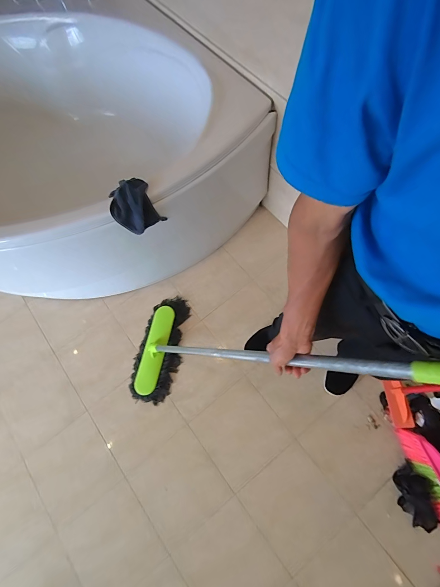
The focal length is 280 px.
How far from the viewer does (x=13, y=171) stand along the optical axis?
144.1cm

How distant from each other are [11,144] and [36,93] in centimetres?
27.5

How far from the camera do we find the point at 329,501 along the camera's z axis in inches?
39.44

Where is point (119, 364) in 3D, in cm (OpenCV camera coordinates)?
(-41.1, 29.0, 115.8)

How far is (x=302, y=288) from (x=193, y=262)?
883 mm

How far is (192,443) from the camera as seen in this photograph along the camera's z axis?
3.540ft

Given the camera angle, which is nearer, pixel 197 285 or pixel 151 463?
pixel 151 463

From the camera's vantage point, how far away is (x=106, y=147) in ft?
5.43

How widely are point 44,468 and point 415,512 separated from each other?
128.7 centimetres

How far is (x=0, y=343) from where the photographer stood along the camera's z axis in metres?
1.16

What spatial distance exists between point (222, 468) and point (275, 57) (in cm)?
131.2

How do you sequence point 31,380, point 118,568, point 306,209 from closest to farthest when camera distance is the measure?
1. point 306,209
2. point 118,568
3. point 31,380

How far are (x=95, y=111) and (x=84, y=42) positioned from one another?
318 mm

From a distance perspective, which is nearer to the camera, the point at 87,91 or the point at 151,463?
the point at 151,463

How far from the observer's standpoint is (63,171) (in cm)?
161.7

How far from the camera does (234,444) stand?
106.4 cm

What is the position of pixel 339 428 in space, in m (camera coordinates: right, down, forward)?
(0.451, 0.512, 1.068)

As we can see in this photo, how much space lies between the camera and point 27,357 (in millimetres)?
1144

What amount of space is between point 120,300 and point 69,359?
0.31m

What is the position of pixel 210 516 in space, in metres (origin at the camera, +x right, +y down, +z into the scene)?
(-0.034, 0.801, 1.014)

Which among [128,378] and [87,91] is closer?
[128,378]

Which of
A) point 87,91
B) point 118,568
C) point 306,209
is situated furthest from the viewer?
point 87,91

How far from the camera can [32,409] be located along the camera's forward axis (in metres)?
1.08
